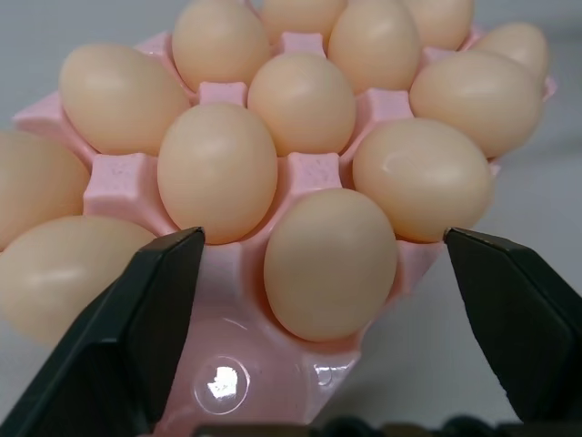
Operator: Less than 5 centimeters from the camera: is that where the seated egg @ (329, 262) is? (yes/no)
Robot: no
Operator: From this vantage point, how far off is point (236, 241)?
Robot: ~11.3 centimeters
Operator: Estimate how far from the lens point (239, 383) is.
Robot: ~11.0 centimeters
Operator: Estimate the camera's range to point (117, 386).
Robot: ~6.1 centimeters
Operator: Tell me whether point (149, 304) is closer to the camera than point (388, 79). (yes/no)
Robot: yes
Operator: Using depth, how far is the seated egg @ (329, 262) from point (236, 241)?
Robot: ~3.5 centimeters
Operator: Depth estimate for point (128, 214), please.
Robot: ~10.7 centimeters
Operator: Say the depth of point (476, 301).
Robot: ~8.5 centimeters
